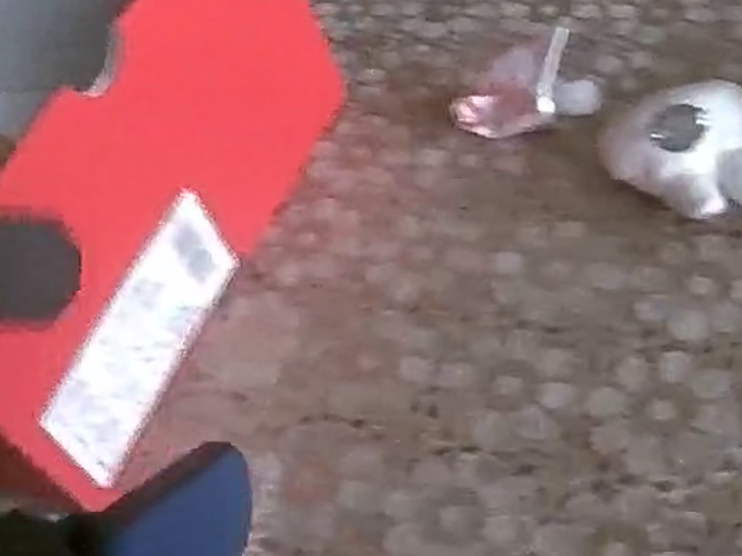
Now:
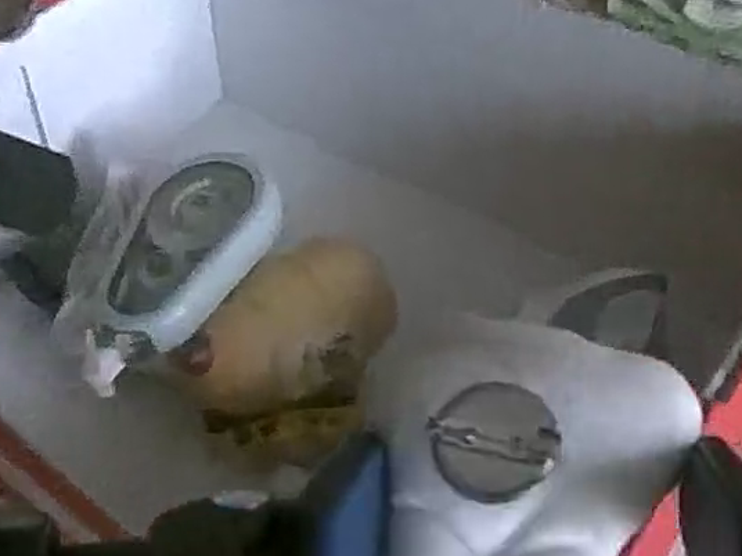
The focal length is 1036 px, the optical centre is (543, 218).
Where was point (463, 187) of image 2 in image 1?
[93, 72]
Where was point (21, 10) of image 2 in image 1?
out of view
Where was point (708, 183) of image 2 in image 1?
out of view
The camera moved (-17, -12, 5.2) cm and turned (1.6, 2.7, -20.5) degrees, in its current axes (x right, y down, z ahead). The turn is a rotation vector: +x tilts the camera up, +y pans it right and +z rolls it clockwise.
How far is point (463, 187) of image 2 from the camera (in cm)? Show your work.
Match in image 1: (93, 72)
Lens distortion: too large to triangulate
Estimated depth ≈ 40.1 cm
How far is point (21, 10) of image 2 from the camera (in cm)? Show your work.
Match in image 1: out of view, so can't triangulate
Estimated depth ≈ 32.5 cm
